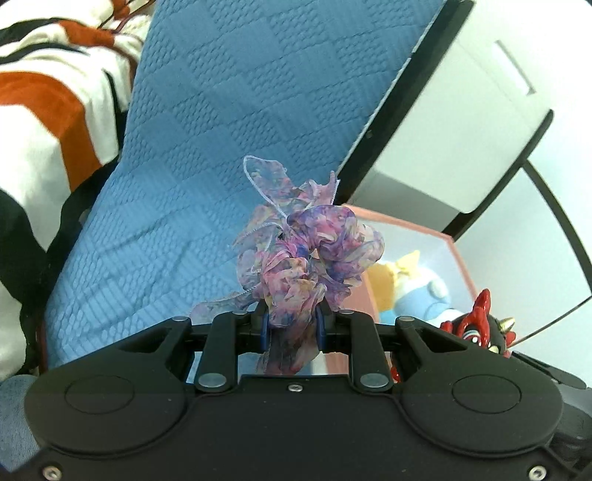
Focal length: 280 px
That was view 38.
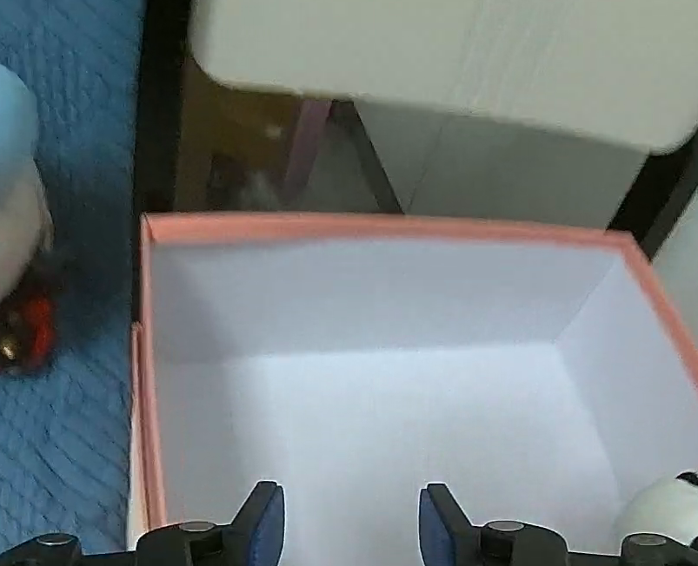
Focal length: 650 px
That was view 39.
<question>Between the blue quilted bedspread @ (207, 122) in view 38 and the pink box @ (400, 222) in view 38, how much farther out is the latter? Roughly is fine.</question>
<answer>Seen from the camera, the pink box @ (400, 222) in view 38 lies further off than the blue quilted bedspread @ (207, 122) in view 38 by about 10 centimetres.</answer>
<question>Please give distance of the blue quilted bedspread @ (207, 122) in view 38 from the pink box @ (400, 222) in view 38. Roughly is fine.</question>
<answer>Measured point to point, the blue quilted bedspread @ (207, 122) in view 38 and the pink box @ (400, 222) in view 38 are 35 centimetres apart.</answer>
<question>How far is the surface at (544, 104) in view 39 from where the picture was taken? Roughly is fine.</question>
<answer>The distance between the camera and the surface at (544, 104) in view 39 comes out to 32 centimetres.</answer>
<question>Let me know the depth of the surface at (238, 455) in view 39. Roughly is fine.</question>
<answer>The surface at (238, 455) in view 39 appears at a camera distance of 35 centimetres.</answer>
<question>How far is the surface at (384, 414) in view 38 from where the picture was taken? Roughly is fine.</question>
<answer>Looking through the camera, the surface at (384, 414) in view 38 is about 5 centimetres away.</answer>
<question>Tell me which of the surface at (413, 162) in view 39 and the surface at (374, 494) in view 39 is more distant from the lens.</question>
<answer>Between the surface at (413, 162) in view 39 and the surface at (374, 494) in view 39, the object deeper in the scene is the surface at (413, 162) in view 39.</answer>
